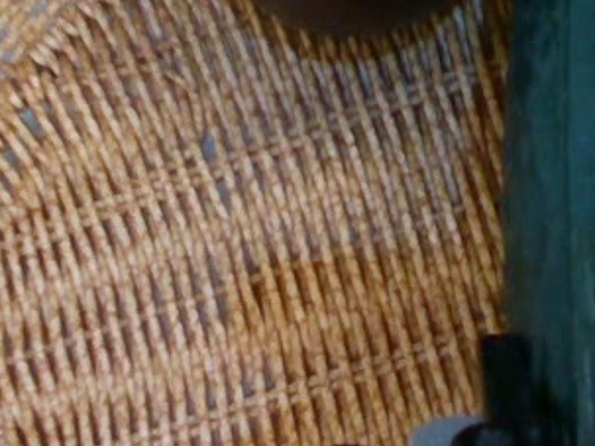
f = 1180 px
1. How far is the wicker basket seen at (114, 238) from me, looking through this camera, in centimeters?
Depth: 30.1 centimeters.
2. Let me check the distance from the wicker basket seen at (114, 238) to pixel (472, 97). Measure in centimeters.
Looks like 9.6 centimeters.
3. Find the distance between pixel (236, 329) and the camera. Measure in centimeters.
Approximately 28.6 centimeters.
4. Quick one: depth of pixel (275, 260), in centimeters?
Looks like 28.7 centimeters.
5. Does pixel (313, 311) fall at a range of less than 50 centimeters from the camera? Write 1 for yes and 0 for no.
1
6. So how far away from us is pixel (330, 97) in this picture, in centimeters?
I'd say 28.8 centimeters.
